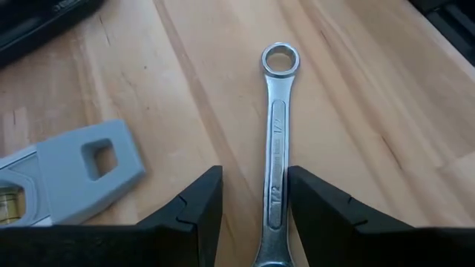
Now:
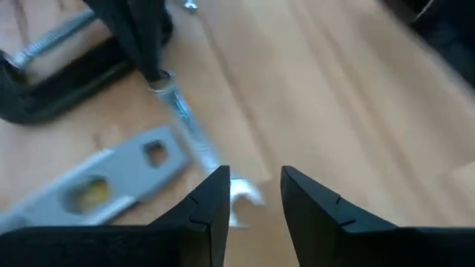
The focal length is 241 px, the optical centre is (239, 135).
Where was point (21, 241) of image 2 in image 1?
on the gripper
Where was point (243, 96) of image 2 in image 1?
[196, 69]
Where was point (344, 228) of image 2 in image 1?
on the gripper
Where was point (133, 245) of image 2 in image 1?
on the gripper
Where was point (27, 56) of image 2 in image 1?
out of view
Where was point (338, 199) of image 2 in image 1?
on the gripper
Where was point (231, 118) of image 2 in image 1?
[178, 97]
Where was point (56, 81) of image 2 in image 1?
out of view
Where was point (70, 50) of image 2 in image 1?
out of view
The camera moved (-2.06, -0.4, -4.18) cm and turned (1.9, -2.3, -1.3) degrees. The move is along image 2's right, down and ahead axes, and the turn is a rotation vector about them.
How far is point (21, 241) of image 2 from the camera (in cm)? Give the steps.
Same point in image 1: it moves with the camera, so can't triangulate
Estimated depth: about 3.5 cm
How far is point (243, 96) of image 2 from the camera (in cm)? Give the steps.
Same point in image 1: (196, 69)
Lens distortion: small
With the camera's turn undone = (196, 69) rotated by (-1.9, 2.3, 1.3) degrees = (208, 77)
Disparity in x = 208 - 243 = -35 px
Pixels from centre = 208 - 239 = -31 px
Depth = (focal length * move right - pixels from centre * move ahead) / disparity = (241 * (-2.06) - (-31) * (-4.18)) / (-35) = (-496.46 - 129.58) / (-35) = -626.04 / (-35) = 17.9 cm
